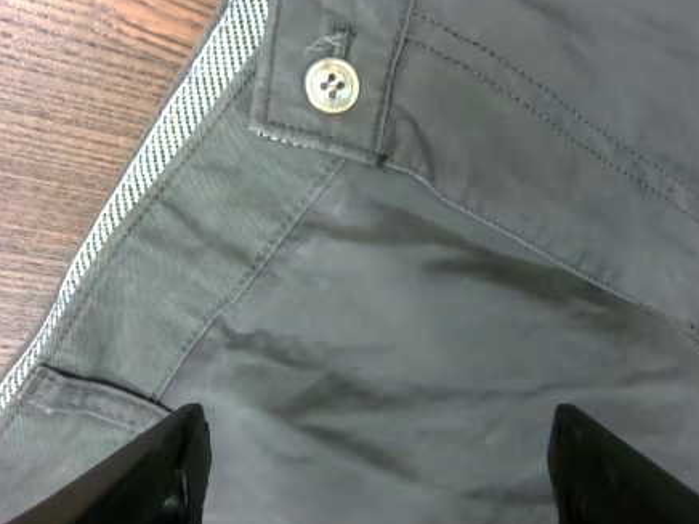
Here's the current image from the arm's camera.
If the hand keeps moving straight where it points, how far until the fingertips are level with the button located at column 331, row 77, in meters? Digits only. 0.086
State the lateral offset of the grey cloth located at column 581, row 221 with respect to the gripper tips. Report lengths in meters. 0.072 to the right
Horizontally speaking, is the button located at column 331, row 77 right of the tool tip? no
